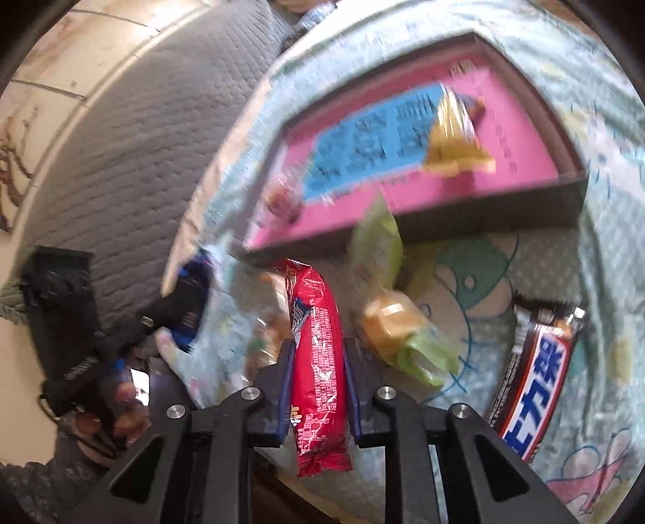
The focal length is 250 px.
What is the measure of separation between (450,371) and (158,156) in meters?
0.82

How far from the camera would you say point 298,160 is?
27.9cm

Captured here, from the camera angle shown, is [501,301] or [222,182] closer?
[501,301]

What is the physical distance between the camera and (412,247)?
0.464 ft

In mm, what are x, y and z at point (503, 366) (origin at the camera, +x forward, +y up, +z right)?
(86, -39, 85)

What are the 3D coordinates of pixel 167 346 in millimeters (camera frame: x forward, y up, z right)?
(370, -113, -271)

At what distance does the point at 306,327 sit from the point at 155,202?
68.7cm

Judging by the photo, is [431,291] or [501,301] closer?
[501,301]

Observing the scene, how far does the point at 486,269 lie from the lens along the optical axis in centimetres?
10.6

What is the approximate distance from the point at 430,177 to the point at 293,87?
486mm

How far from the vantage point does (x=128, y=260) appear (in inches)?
20.25

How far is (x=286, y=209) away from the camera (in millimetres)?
228

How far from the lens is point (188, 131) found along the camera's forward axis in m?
0.61

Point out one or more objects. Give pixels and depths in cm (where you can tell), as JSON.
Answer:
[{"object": "green-wrapped cake", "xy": [399, 326], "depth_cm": 10.1}, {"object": "red snack bar", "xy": [318, 355], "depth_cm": 9.9}, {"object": "grey padded headboard", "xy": [121, 161]}]

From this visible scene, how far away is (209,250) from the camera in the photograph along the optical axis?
0.38 metres

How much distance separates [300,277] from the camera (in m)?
0.13

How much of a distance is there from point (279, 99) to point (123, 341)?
22.68 inches

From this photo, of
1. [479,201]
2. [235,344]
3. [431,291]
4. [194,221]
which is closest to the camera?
[479,201]
